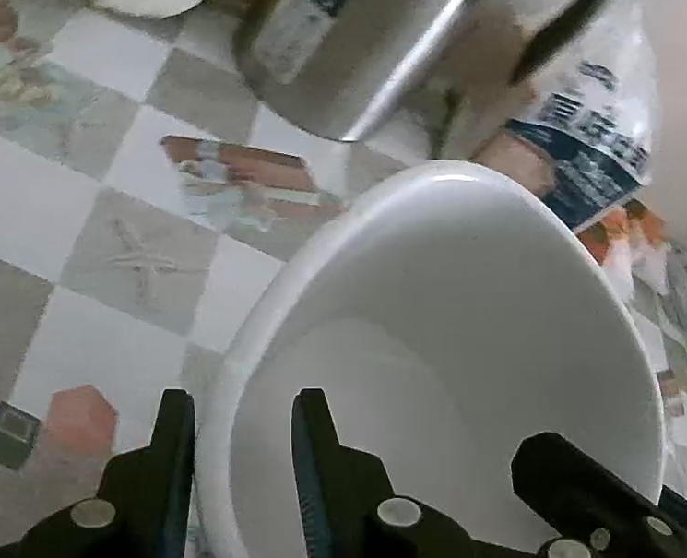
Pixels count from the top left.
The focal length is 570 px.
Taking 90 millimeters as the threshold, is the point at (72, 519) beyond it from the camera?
No
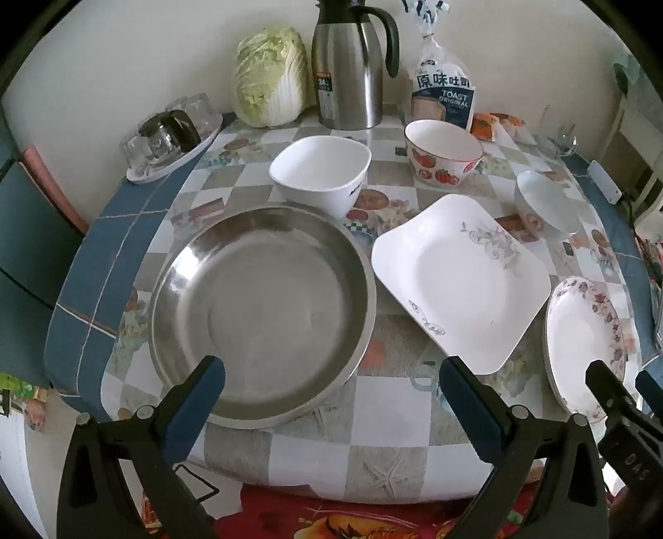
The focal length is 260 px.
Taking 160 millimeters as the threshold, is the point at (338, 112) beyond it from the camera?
Yes
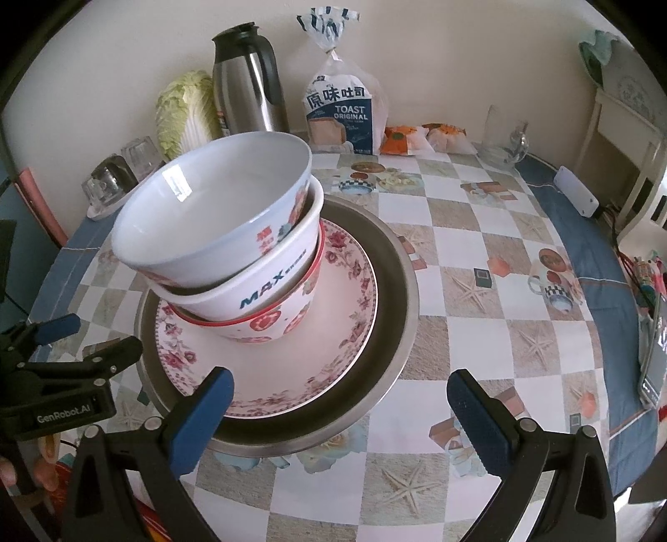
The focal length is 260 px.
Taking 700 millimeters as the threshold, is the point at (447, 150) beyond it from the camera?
No
